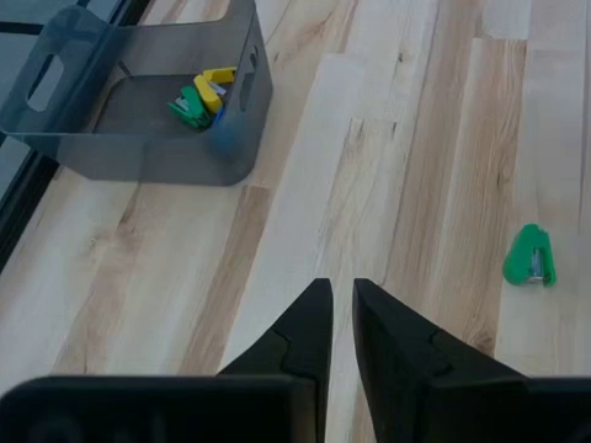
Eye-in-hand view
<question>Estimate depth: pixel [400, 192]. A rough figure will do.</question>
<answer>About 0.30 m.</answer>
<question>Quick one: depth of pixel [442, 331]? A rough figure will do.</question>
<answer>About 0.07 m.</answer>
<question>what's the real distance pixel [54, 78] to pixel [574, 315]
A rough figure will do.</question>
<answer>About 0.46 m.</answer>
